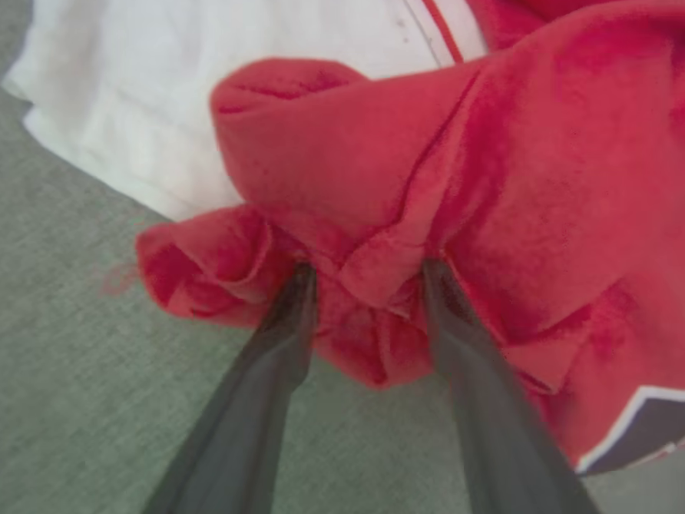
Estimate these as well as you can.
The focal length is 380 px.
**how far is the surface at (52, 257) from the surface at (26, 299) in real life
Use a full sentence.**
As the crow flies, the surface at (26, 299) to the surface at (52, 257) is 1.1 centimeters.

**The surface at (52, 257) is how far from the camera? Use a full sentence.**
Measured from the camera, the surface at (52, 257) is 9.7 centimeters away.

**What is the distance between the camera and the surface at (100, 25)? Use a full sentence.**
The camera is separated from the surface at (100, 25) by 10.2 centimeters.

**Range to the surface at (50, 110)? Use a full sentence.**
The range from the camera to the surface at (50, 110) is 9.9 centimeters.

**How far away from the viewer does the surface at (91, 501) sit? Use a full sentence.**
From where the picture was taken, the surface at (91, 501) is about 9.5 centimeters away.

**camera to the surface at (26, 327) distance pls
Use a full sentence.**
In this image, the depth of the surface at (26, 327) is roughly 9.6 centimeters.

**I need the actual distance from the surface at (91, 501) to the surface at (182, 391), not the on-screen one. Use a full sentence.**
A straight line from the surface at (91, 501) to the surface at (182, 391) would be 3.2 centimeters long.

